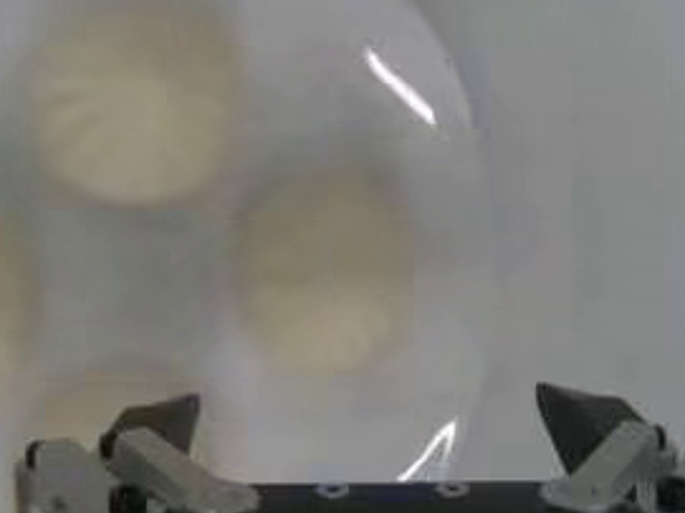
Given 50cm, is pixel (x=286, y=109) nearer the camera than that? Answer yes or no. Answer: Yes
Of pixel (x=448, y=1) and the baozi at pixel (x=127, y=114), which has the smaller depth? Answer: The baozi at pixel (x=127, y=114)
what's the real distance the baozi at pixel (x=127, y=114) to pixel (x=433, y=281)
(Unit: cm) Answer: Approx. 15.0cm
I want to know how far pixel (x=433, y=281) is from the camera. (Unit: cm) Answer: Approx. 37.3cm
